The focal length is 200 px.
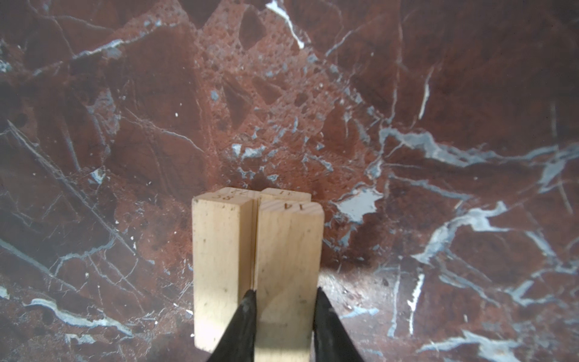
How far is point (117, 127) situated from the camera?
0.438ft

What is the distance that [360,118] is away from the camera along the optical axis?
9.8cm

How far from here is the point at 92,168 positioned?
0.472 ft

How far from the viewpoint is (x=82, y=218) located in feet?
0.504

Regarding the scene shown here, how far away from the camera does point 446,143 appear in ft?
0.299

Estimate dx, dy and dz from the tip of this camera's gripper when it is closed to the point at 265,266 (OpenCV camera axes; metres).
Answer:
(-0.005, -0.019, -0.013)

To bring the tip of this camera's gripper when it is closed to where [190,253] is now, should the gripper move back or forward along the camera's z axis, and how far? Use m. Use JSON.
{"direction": "forward", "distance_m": 0.040}

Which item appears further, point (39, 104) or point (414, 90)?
point (39, 104)

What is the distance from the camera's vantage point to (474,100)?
8.6cm

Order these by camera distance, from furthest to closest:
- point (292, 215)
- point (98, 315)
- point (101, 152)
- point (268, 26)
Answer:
point (98, 315) > point (101, 152) > point (268, 26) > point (292, 215)

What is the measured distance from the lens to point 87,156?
0.143m

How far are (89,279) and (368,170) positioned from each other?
0.720ft

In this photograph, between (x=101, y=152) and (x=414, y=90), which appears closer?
(x=414, y=90)

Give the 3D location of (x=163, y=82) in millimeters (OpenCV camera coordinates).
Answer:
(-70, -55, 120)

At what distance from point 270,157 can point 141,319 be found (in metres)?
0.155

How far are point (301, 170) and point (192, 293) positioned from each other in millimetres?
109

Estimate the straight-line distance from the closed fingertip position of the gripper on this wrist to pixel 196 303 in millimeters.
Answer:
43

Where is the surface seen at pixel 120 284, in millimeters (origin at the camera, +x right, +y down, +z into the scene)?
(-123, 73, 154)

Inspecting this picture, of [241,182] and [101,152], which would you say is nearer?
[241,182]

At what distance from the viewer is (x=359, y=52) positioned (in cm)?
9.4

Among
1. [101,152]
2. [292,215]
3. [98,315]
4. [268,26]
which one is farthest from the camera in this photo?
[98,315]

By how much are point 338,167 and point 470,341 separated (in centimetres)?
10.4

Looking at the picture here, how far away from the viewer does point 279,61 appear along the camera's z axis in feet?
0.338

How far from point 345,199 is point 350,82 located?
2.11 inches

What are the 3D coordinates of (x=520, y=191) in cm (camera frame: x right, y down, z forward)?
(10.2, 0.3, 8.7)

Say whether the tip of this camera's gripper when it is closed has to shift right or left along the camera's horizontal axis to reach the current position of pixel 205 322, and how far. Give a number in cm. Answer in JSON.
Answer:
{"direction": "left", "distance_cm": 3.7}

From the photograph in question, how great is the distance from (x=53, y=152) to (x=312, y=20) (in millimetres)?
198
